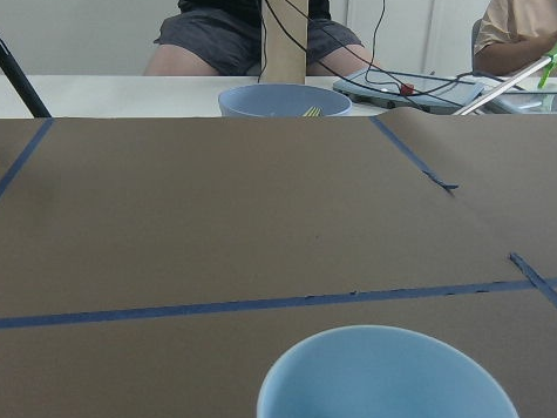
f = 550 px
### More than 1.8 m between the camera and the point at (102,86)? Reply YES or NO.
NO

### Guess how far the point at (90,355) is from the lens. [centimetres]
Around 30.1 cm

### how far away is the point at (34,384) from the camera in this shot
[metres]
Around 0.281 m

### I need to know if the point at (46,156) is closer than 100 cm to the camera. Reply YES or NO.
YES

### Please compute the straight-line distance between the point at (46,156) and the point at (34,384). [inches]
Around 13.1 in

